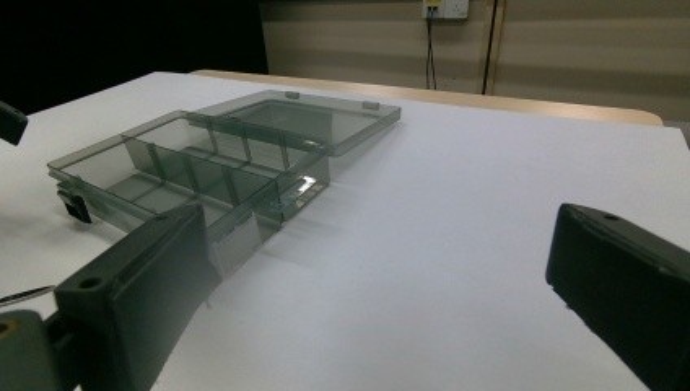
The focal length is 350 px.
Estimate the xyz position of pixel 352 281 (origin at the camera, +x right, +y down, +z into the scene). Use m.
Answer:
(0.005, 0.050, 0.210)

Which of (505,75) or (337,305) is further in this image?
(505,75)

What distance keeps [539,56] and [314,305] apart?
1498 millimetres

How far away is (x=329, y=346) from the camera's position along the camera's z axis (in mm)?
177

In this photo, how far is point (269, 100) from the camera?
0.488 metres

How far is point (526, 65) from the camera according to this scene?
1377 millimetres

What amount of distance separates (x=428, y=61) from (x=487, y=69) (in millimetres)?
241

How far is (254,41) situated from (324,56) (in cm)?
42.4

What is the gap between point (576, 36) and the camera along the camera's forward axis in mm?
1256

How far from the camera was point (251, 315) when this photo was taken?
197mm

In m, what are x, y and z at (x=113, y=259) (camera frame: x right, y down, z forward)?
(-0.042, 0.012, 0.064)

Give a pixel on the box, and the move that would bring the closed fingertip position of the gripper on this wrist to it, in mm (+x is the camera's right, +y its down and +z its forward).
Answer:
(204, 171), offset (-120, -28, 169)

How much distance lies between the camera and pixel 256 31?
4.469 ft

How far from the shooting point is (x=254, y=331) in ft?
0.615

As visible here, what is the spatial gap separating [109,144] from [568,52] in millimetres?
1507

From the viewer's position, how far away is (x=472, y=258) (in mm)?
217

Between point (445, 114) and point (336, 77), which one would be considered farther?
point (336, 77)

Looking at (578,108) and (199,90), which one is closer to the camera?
(578,108)
